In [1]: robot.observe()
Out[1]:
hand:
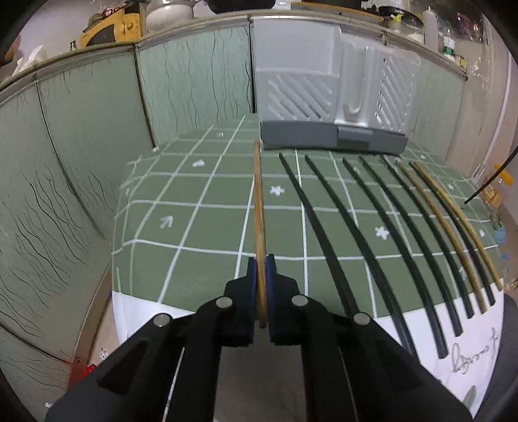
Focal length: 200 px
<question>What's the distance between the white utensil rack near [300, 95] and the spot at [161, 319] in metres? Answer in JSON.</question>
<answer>{"answer_m": 0.255}</answer>
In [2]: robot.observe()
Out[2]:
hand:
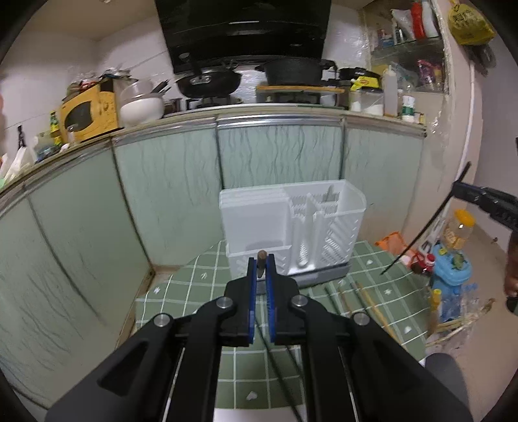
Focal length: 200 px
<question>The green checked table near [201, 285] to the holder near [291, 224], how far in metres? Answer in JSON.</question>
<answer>{"answer_m": 0.228}</answer>
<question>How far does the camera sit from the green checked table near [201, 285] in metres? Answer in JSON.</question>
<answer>{"answer_m": 0.381}</answer>
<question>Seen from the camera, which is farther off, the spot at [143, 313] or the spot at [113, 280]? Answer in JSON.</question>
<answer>{"answer": "spot at [113, 280]"}</answer>
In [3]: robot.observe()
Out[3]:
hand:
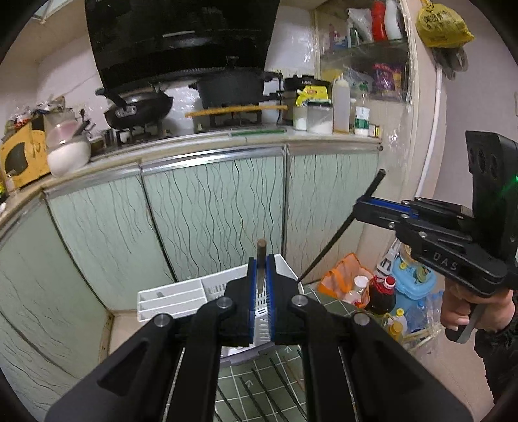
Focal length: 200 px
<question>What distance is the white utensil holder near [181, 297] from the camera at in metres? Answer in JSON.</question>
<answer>{"answer_m": 0.249}</answer>
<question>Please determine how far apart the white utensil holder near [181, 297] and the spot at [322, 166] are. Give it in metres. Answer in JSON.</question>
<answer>{"answer_m": 0.587}</answer>
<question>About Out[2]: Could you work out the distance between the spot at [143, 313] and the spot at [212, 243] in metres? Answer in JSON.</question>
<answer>{"answer_m": 0.553}</answer>
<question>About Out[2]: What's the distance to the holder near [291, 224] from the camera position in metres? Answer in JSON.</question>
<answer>{"answer_m": 0.300}</answer>
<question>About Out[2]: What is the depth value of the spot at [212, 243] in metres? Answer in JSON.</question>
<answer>{"answer_m": 0.862}</answer>
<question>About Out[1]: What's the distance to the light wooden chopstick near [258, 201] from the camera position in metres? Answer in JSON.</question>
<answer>{"answer_m": 0.175}</answer>
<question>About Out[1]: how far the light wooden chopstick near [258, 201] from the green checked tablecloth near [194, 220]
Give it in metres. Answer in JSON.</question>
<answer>{"answer_m": 0.059}</answer>
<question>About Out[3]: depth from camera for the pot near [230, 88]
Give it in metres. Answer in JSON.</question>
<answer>{"answer_m": 0.651}</answer>
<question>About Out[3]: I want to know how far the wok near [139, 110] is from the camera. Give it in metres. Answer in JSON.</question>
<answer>{"answer_m": 0.562}</answer>
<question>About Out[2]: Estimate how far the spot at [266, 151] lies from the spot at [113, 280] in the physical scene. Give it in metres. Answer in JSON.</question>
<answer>{"answer_m": 0.775}</answer>
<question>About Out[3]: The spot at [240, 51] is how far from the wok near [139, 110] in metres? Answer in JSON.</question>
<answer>{"answer_m": 0.583}</answer>
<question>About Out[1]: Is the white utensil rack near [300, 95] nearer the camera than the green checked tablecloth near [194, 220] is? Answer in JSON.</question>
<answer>{"answer": false}</answer>
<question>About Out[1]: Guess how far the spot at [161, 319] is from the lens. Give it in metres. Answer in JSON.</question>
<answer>{"answer_m": 0.060}</answer>
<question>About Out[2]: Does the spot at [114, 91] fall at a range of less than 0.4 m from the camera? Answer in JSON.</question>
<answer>{"answer": false}</answer>
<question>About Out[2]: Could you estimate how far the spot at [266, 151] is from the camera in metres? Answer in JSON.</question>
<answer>{"answer_m": 0.669}</answer>
